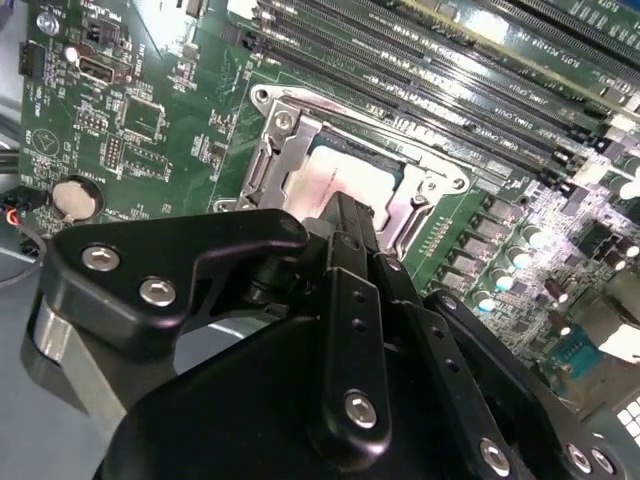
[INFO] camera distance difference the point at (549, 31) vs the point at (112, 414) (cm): 8.2
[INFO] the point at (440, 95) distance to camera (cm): 16.2
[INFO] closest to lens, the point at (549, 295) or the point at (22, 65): point at (22, 65)
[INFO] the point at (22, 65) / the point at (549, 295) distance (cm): 26.7
